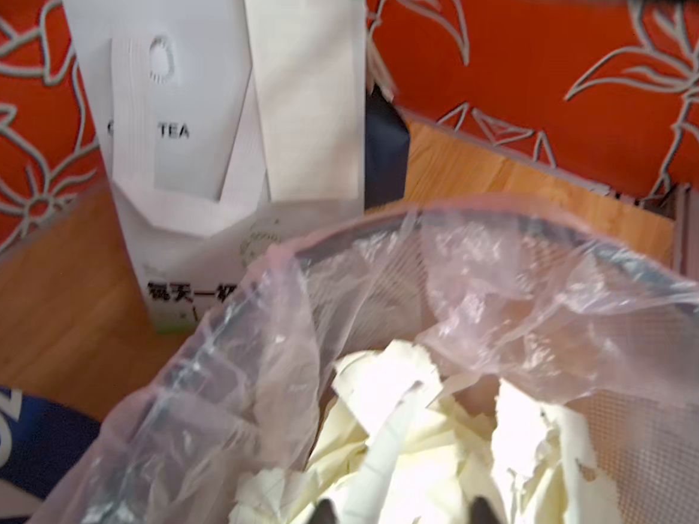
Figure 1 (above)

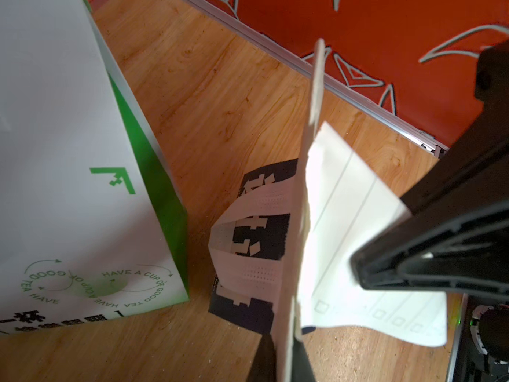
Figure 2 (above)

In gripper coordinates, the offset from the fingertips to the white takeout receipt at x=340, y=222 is 0.8 inches to the right, 1.8 inches up and 0.4 inches forward.
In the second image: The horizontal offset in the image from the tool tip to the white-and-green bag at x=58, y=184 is 4.8 inches to the left.
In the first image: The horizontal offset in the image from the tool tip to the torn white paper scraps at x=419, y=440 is 0.3 inches to the right.
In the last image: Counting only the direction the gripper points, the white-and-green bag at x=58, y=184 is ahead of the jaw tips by 2.5 inches.
